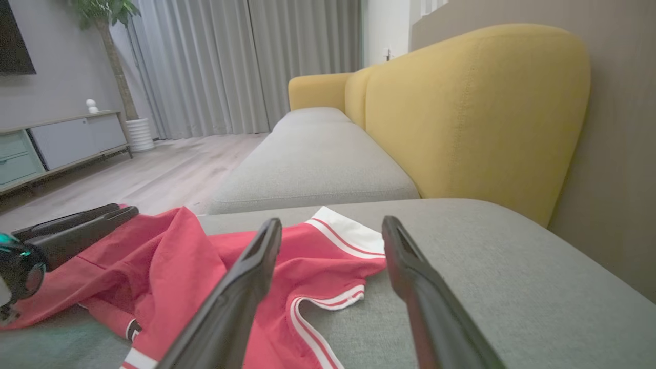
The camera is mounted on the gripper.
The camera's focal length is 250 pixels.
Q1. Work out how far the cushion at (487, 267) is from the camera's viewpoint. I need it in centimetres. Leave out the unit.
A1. 29.1

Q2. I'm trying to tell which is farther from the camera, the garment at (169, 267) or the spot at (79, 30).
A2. spot at (79, 30)

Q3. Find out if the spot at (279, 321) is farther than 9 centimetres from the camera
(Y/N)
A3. Y

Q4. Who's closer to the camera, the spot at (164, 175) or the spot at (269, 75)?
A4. spot at (164, 175)

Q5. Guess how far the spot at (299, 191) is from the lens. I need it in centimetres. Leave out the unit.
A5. 63.3

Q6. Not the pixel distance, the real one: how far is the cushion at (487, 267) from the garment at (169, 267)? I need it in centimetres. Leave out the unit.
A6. 34.4

